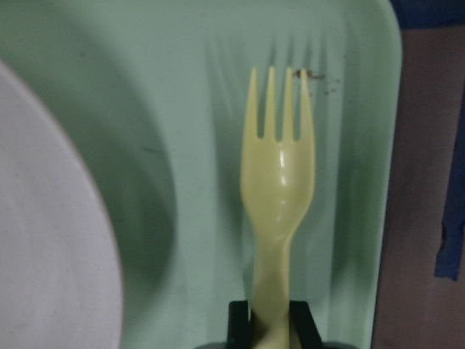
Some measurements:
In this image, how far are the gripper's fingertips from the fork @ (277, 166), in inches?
2.7 inches
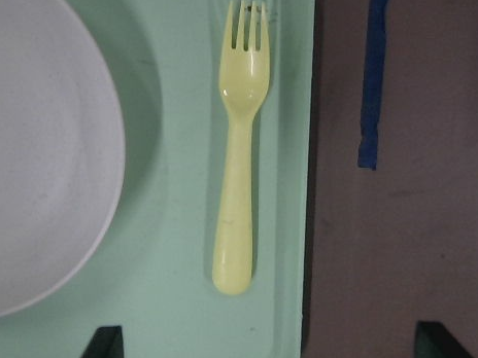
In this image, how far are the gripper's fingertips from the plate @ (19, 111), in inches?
6.7 inches
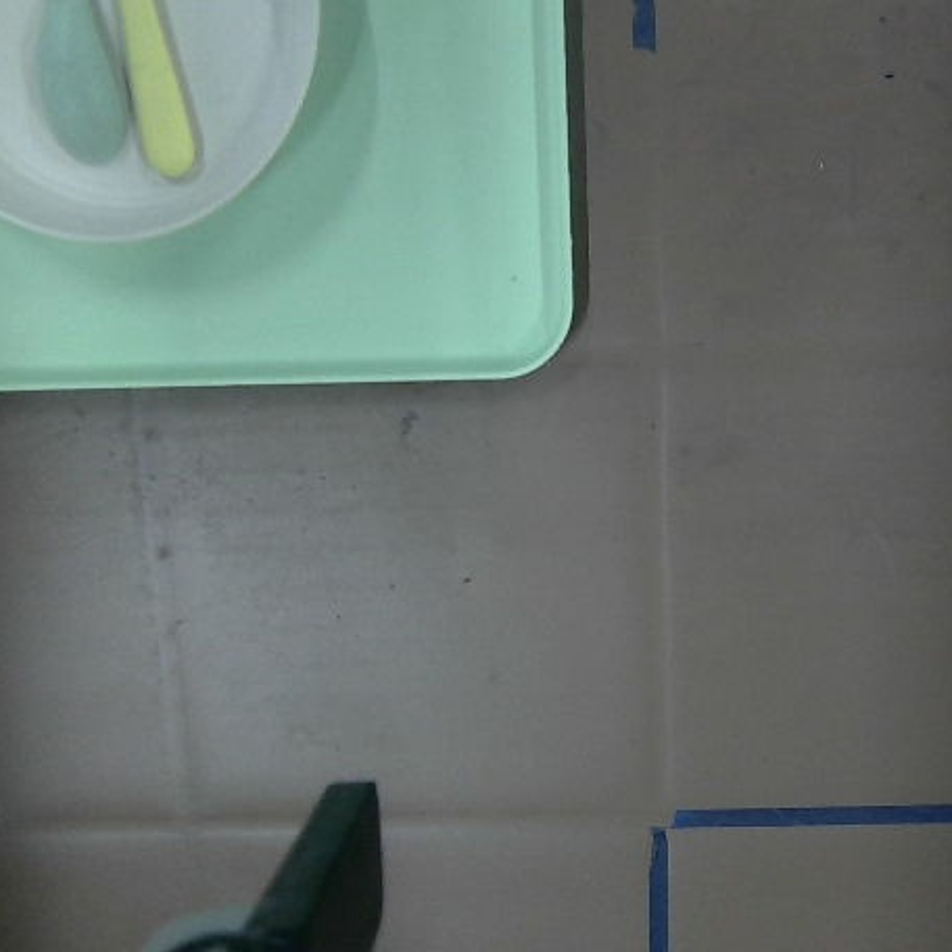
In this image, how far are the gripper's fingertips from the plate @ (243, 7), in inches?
15.8 inches
